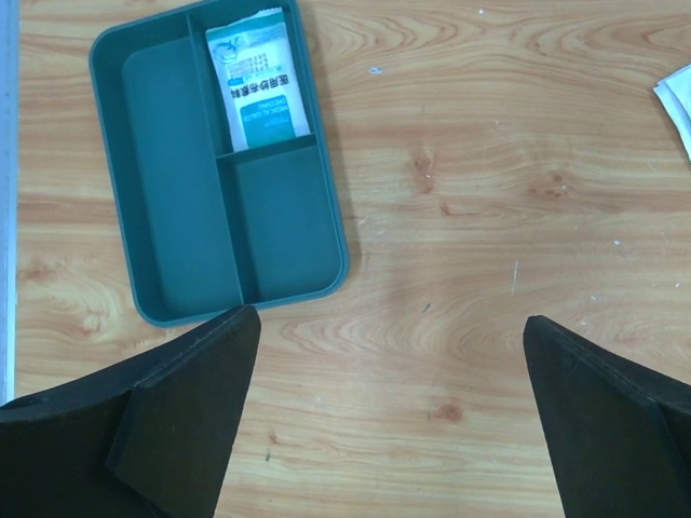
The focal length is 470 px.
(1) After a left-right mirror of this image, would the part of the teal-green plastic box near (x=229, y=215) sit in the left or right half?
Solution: right
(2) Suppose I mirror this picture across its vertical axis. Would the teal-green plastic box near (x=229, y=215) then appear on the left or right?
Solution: right
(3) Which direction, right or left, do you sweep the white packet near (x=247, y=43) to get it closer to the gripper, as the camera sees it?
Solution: right
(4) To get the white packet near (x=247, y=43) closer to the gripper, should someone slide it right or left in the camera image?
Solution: right
